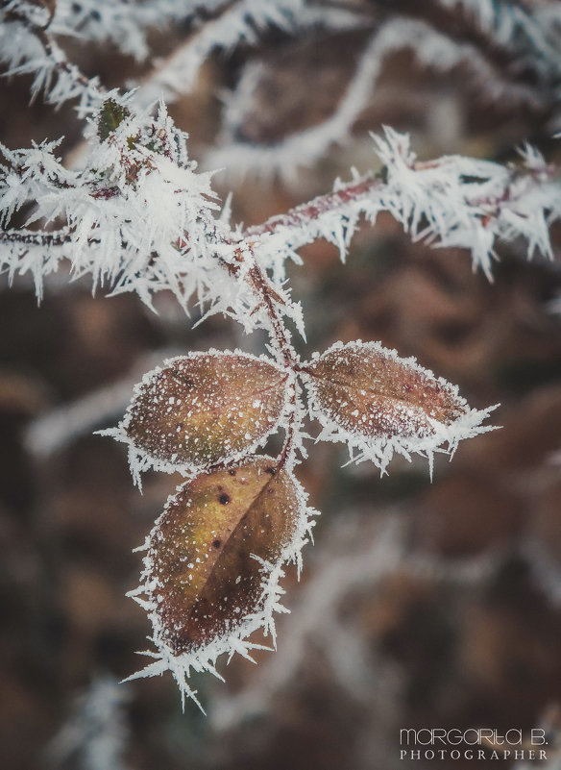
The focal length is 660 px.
the frosty foliage at (386,404) len:
23 mm
max dimension of the frozen leaf cluster at (259,491):
49 mm
true width of the frosty foliage at (386,404):
13 mm
sensor-to-frozen leaf cluster at (259,491) distance:
78 mm
